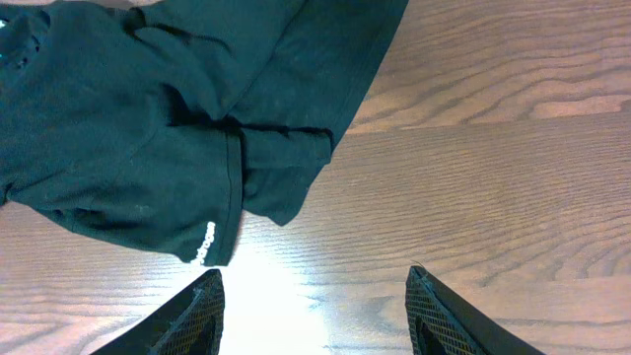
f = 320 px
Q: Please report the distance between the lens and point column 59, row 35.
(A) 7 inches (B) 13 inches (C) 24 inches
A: B
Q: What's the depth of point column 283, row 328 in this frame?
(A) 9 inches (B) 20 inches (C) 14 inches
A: C
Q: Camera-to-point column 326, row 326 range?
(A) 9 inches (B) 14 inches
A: B
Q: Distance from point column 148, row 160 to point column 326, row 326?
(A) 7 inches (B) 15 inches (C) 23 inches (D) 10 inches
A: D
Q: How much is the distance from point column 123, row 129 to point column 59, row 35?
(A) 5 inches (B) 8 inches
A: A
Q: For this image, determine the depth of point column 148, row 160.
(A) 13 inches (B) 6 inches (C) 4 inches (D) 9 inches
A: A
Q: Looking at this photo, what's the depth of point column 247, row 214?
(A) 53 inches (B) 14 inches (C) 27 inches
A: B
